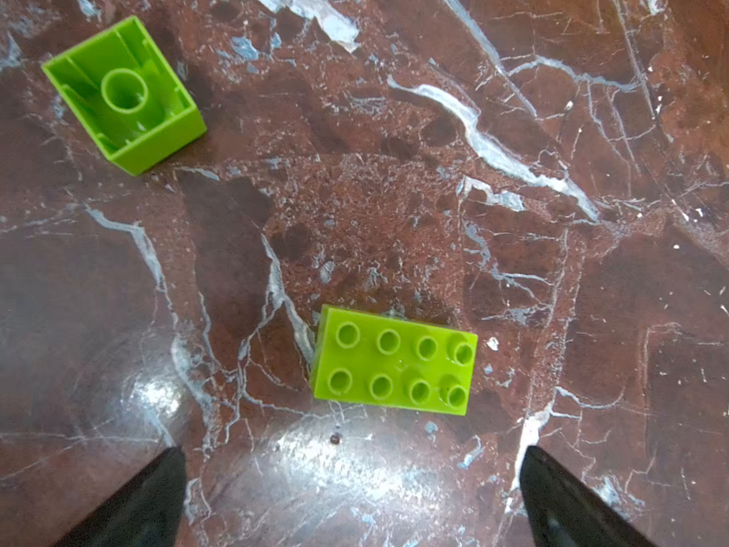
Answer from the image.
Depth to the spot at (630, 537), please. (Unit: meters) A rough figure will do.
0.06 meters.
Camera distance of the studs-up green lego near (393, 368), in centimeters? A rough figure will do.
13 centimeters.
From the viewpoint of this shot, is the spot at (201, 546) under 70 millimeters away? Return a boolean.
False
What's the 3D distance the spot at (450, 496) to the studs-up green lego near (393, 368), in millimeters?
75 millimeters.
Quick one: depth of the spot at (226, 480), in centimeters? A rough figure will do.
13 centimeters.
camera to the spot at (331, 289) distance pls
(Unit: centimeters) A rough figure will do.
15 centimeters.
